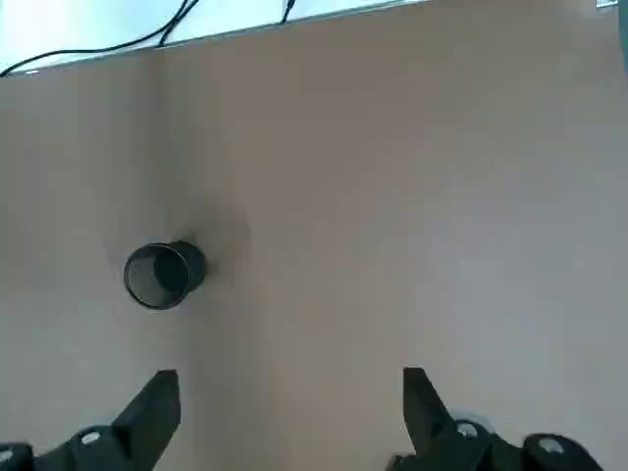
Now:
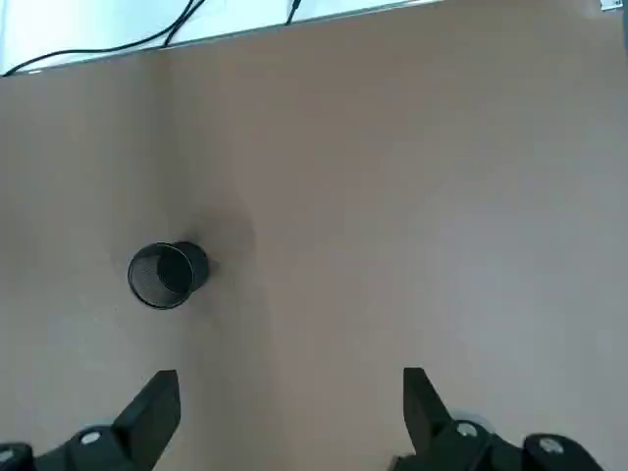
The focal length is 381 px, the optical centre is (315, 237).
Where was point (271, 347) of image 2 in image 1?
[268, 347]
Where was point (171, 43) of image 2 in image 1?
[166, 43]
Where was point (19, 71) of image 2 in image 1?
[15, 71]
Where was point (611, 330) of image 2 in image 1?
[608, 327]
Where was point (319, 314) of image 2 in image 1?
[316, 313]
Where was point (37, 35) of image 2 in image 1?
[31, 36]
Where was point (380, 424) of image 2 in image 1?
[377, 423]
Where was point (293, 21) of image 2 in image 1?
[288, 20]
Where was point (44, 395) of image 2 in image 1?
[41, 397]
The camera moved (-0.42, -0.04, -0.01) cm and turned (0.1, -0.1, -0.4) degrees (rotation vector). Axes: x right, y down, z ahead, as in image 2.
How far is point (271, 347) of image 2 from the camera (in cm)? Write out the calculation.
In image 1: (268, 347)
Lens distortion: small
Corrected for the turn = (268, 347) rotated by (-0.1, 0.1, 0.4) degrees = (268, 347)
Shift in x = 268 - 271 = -3 px, too small to triangulate
Estimated depth ~ 61.0 cm
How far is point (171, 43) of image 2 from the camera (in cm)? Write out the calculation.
In image 1: (166, 43)
Lens distortion: small
Corrected for the turn = (166, 43) rotated by (-0.1, 0.1, 0.4) degrees = (168, 43)
Shift in x = 168 - 171 = -3 px, too small to triangulate
Estimated depth ~ 59.2 cm
